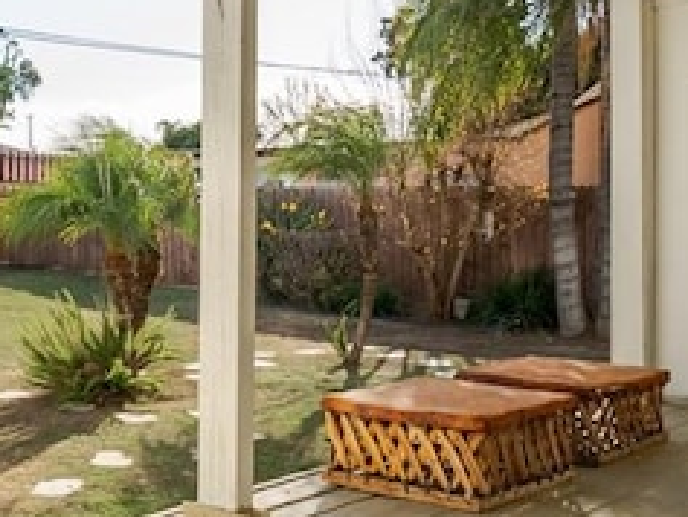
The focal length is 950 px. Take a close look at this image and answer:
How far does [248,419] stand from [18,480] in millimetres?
1952

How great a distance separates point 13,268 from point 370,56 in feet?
30.1

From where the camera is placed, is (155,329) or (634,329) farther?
(155,329)

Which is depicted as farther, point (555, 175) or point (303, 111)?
point (555, 175)

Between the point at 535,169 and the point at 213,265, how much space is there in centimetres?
987

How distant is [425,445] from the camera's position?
3.46m

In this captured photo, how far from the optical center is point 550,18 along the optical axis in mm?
9940

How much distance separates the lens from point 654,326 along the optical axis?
5.83 metres

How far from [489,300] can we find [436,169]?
1738 millimetres

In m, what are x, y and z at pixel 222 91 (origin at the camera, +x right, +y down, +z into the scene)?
(-0.39, -0.53, 2.99)

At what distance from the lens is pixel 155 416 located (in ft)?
19.7

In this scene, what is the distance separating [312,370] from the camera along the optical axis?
25.9 ft

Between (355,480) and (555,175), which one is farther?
(555,175)

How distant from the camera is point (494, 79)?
10.1 m

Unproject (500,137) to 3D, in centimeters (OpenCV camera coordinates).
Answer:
(170, -139, 1129)

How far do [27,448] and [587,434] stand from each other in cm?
283

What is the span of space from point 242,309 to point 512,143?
8865 mm

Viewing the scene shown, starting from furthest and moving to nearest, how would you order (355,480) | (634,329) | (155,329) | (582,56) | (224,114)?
(582,56) > (155,329) > (634,329) > (355,480) > (224,114)

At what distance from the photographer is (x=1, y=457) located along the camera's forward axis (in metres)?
4.89

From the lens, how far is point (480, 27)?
386 inches

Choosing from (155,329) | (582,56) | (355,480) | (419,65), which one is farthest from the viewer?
(582,56)

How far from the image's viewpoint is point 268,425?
18.9 ft

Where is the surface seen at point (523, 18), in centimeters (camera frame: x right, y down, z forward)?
(174, -242, 994)
